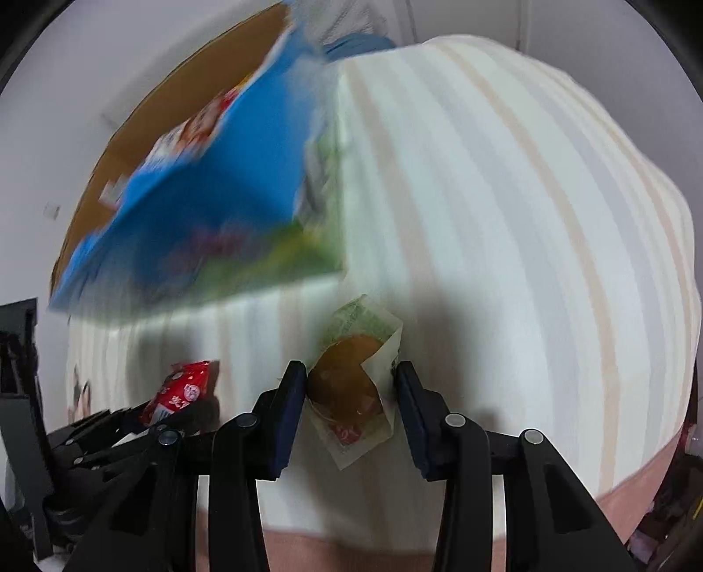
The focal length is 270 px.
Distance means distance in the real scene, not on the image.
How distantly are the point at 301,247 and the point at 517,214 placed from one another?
0.402 feet

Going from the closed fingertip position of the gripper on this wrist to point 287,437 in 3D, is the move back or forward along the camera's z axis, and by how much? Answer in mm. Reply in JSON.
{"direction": "back", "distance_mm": 51}

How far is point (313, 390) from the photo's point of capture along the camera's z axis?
11.1 centimetres

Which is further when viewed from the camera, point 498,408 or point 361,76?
point 361,76

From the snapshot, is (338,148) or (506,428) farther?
(338,148)

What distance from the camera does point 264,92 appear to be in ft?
0.254

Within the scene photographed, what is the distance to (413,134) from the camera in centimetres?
15.6

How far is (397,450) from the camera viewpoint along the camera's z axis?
123 mm

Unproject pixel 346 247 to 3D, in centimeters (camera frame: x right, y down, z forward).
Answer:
(-0.3, -2.9, 15.1)

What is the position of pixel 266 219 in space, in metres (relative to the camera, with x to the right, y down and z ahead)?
(-0.035, -0.032, 0.103)

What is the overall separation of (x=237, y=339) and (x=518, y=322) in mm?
165

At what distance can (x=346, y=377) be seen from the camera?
0.348ft

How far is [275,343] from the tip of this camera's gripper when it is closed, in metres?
0.052

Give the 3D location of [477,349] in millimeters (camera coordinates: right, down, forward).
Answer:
(64, 25, 127)

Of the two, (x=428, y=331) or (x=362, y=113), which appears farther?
(x=362, y=113)

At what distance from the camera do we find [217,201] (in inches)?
3.45

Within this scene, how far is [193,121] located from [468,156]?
0.239 metres

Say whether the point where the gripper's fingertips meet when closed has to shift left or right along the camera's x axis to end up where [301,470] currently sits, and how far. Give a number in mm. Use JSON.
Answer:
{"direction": "left", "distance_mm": 31}

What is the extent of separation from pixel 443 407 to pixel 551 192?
14.6 centimetres

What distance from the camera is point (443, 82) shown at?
0.526 feet

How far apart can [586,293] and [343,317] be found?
140 mm

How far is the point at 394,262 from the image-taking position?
0.471 feet

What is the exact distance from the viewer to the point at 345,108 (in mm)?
179

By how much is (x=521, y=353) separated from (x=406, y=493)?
0.095m

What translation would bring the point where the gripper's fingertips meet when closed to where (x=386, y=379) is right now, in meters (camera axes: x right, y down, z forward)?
(0.013, -0.003, -0.020)
